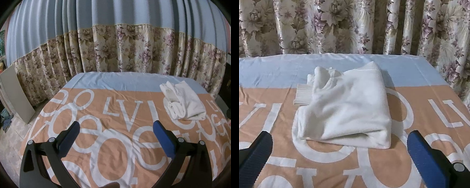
What's nearer the camera in this picture, pixel (263, 172) or the garment near (348, 110)?
Going with pixel (263, 172).
Who is nearer to the camera, pixel (465, 45) or pixel (297, 67)?
Pixel (297, 67) is nearer.
Tell me which of pixel (404, 72) and pixel (354, 174) sits nearer to the lens.
Looks like pixel (354, 174).
Pixel (290, 13) is how far from the camera (millimetres)?
About 740 mm.
What depth would a depth sensor at the camera report for pixel (266, 18) (millimetres)?
It's roughly 777 mm from the lens.
